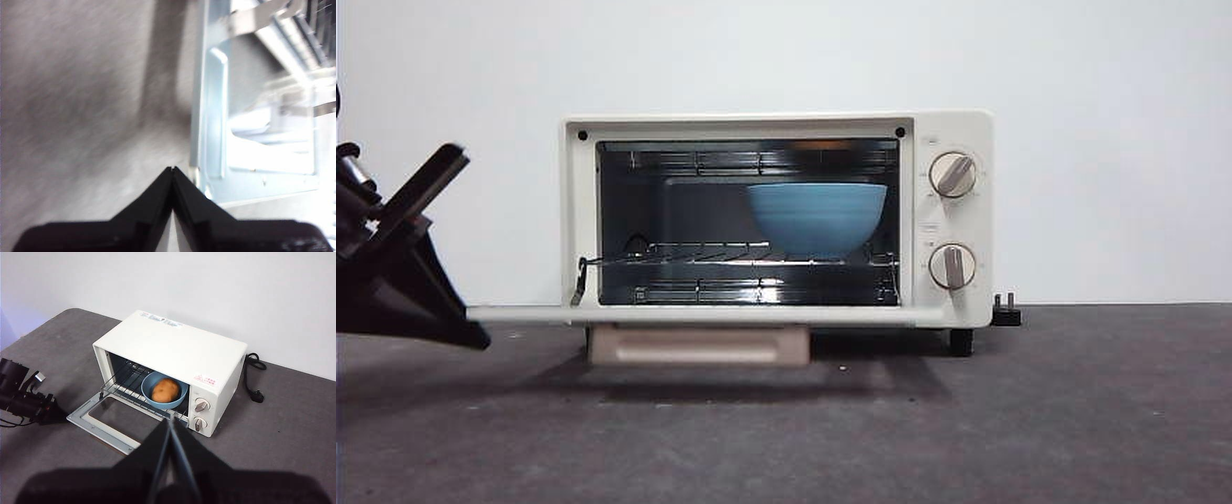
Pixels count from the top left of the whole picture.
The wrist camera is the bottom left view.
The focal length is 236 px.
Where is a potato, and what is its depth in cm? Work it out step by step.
Position in the image: (165, 389)
Opposite edges: (155, 386), (177, 397)
Size in the image = sqrt((177 - 155)^2 + (397 - 386)^2) = 25 px
Physical size: about 6.2 cm
Distance from the camera = focal length * physical size / size in the image = 236 * 6.2 / 25 = 58.5 cm
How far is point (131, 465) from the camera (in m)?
0.08
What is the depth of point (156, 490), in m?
0.09
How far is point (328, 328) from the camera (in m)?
0.72
